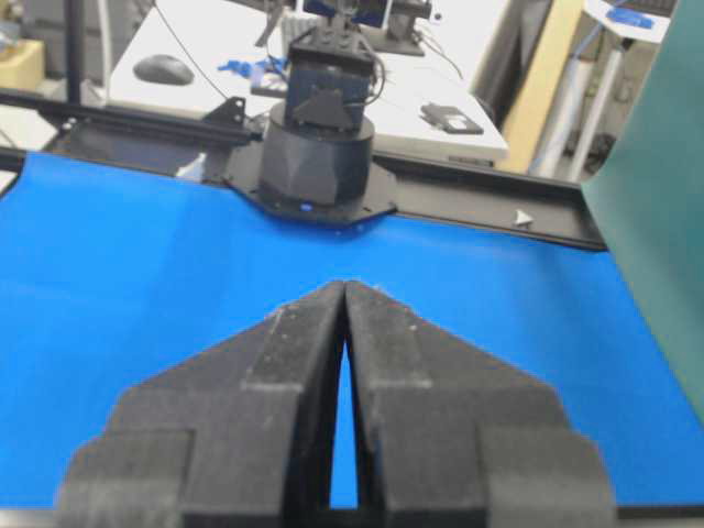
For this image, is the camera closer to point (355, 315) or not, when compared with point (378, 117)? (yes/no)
Yes
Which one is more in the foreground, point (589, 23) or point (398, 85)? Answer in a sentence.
Of point (589, 23) and point (398, 85), the shallower in depth is point (398, 85).
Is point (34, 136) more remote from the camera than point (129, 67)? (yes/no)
No
